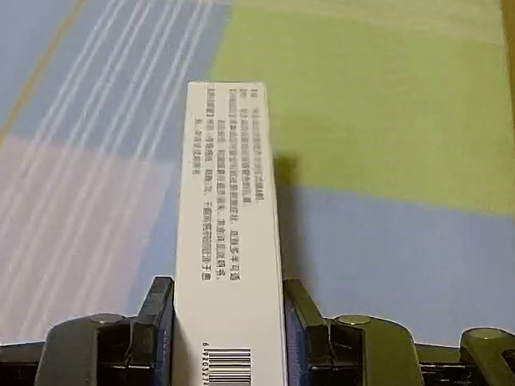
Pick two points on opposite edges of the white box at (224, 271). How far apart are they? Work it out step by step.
Real size ≈ 2.3 cm
Opposite edges: (176, 271), (280, 271)
Size in pixels = 280 - 176 = 104 px
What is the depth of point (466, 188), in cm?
21.6
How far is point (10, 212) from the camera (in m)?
0.216
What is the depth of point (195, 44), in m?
0.267
